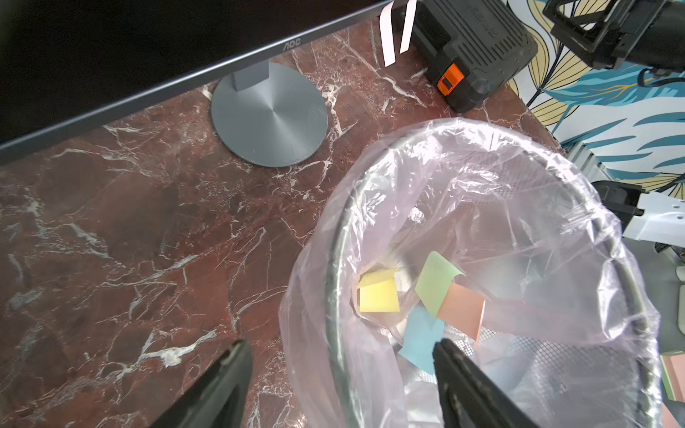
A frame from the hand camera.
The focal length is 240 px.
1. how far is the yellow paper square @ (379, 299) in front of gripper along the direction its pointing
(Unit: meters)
Approx. 0.165 m.
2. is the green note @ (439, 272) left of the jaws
No.
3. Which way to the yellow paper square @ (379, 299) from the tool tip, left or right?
Right.
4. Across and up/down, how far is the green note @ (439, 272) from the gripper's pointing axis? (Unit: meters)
Right: 0.121 m, down: 0.109 m.
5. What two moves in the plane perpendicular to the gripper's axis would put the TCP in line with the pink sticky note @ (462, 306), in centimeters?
Right: 13.5 cm, down: 12.0 cm.
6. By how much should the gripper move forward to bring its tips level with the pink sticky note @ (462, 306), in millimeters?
Approx. 132 mm.
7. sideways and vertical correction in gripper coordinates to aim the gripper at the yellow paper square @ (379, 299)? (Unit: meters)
Right: 0.048 m, down: 0.142 m.
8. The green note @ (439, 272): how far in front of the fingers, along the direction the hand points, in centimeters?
Approx. 17.4 cm.
